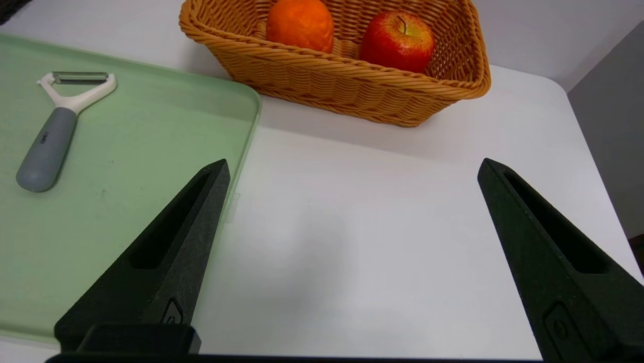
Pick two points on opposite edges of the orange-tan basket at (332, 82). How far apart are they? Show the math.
Actual size ~ 26.2 cm
Edge pixels: (220, 63), (487, 63)
Size in the image = 487 - 220 = 267 px
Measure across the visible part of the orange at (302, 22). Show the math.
Actual size ~ 6.7 cm
Edge pixels: (268, 16), (333, 28)
Size in the image = sqrt((333 - 268)**2 + (28 - 16)**2) = 66 px
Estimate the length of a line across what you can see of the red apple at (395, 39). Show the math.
Actual size ~ 7.3 cm
Edge pixels: (365, 32), (433, 49)
Size in the image = sqrt((433 - 365)**2 + (49 - 32)**2) = 70 px
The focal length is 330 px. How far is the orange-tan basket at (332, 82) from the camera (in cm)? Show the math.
Distance from the camera = focal length * actual size / size in the image = 330 * 26.2 / 267 = 32.4 cm
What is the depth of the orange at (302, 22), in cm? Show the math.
Distance from the camera = focal length * actual size / size in the image = 330 * 6.7 / 66 = 33.5 cm
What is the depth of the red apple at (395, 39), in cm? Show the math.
Distance from the camera = focal length * actual size / size in the image = 330 * 7.3 / 70 = 34.4 cm
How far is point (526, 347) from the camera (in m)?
0.260
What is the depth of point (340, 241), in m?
0.286
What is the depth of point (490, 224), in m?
0.321
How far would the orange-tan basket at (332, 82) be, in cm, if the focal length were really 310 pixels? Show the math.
Distance from the camera = focal length * actual size / size in the image = 310 * 26.2 / 267 = 30.4 cm
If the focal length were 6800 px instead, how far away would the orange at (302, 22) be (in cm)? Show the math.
Distance from the camera = focal length * actual size / size in the image = 6800 * 6.7 / 66 = 690.3 cm
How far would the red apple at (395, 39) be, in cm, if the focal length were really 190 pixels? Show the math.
Distance from the camera = focal length * actual size / size in the image = 190 * 7.3 / 70 = 19.8 cm
